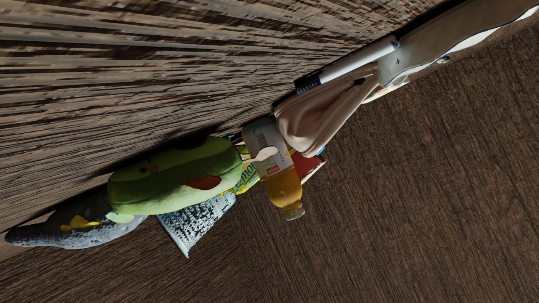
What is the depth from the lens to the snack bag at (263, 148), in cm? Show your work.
Edge pixels: (219, 195), (290, 154)
Physical span across the line of sight ≈ 18.0 cm
Span in pixels = √((290 - 219)² + (195 - 154)²) = 82 px
Focal length ≈ 390 px
Depth = focal length · physical span / span in pixels = 390 · 18.0 / 82 = 85.6 cm
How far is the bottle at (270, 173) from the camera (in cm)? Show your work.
Edge pixels: (254, 121), (297, 217)
Physical span across the line of sight ≈ 19.2 cm
Span in pixels = √((297 - 254)² + (217 - 121)²) = 105 px
Depth = focal length · physical span / span in pixels = 390 · 19.2 / 105 = 71.3 cm
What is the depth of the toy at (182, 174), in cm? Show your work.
Edge pixels: (109, 202), (240, 155)
Physical span across the line of sight ≈ 20.2 cm
Span in pixels = √((240 - 109)² + (202 - 155)²) = 139 px
Depth = focal length · physical span / span in pixels = 390 · 20.2 / 139 = 56.7 cm
